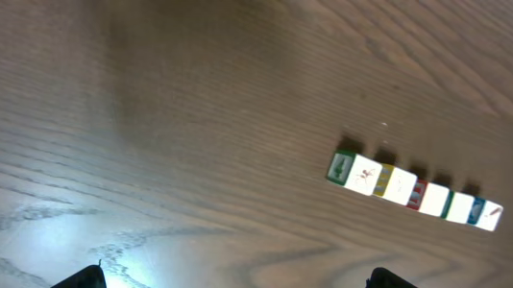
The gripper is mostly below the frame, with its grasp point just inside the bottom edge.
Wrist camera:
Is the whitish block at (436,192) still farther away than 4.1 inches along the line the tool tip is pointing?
yes
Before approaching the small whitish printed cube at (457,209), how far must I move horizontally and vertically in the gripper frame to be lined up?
right: 8.8 inches and down: 3.9 inches
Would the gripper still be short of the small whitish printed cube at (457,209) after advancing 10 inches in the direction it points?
no
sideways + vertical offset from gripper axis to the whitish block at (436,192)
right: 7.6 inches and down: 3.0 inches
